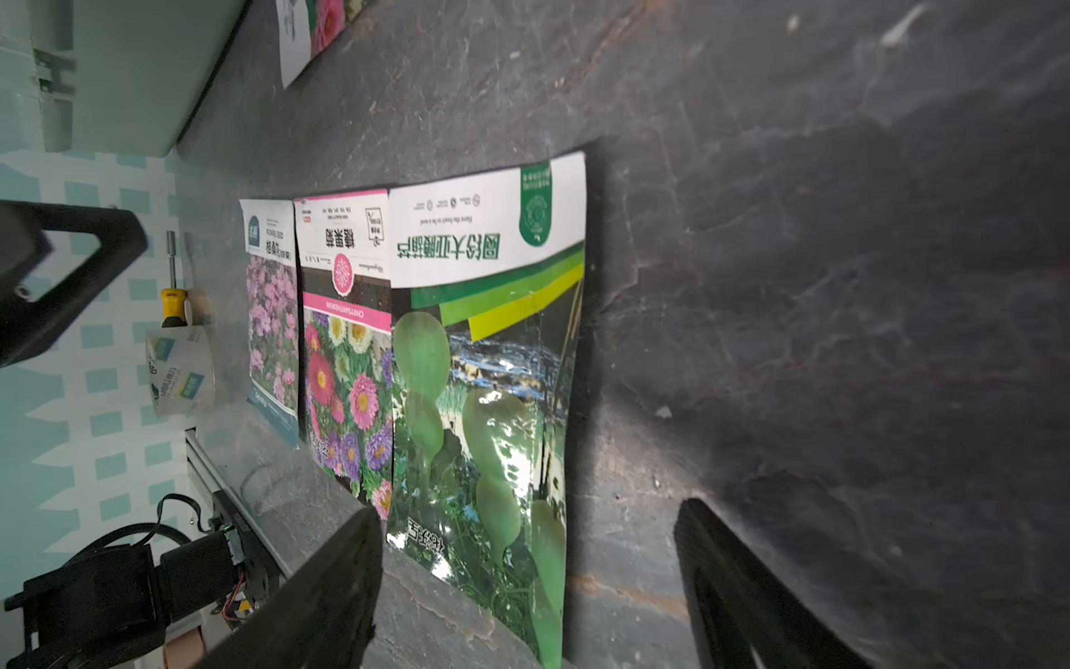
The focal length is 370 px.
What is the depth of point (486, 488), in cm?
16.2
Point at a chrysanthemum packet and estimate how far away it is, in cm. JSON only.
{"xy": [340, 221], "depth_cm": 22.2}
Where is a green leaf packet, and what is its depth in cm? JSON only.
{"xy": [485, 233], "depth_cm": 14.9}
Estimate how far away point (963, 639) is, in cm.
7.6
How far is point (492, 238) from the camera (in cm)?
14.7
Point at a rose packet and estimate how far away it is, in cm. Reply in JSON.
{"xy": [265, 214], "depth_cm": 29.7}
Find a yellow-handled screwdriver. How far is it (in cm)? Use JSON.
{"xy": [173, 296], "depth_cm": 51.3}
